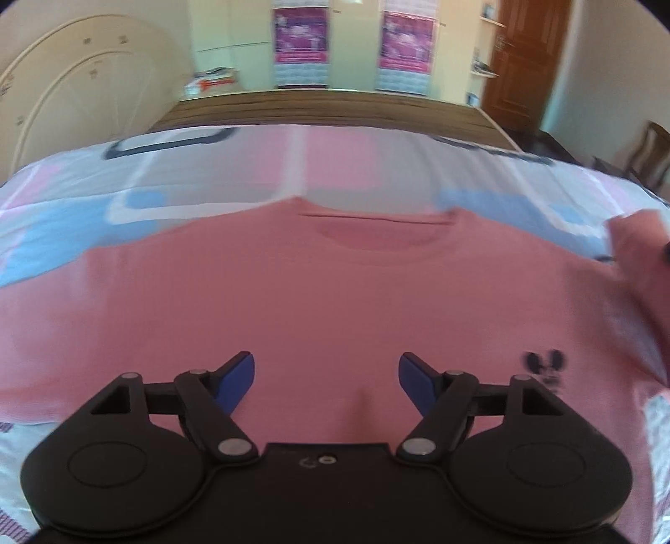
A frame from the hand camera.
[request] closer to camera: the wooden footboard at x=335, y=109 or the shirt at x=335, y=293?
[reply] the shirt
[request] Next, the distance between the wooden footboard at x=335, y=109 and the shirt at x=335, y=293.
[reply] 5.1 feet
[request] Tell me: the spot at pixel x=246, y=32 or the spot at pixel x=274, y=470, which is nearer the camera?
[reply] the spot at pixel x=274, y=470
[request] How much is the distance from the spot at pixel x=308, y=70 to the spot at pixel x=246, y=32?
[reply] 1.9 feet
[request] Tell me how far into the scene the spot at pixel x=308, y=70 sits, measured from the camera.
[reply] 6.3 feet
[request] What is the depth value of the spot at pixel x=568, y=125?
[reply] 7.4 feet
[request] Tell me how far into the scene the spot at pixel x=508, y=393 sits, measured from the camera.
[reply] 0.3 feet
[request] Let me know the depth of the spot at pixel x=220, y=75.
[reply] 5.7 feet
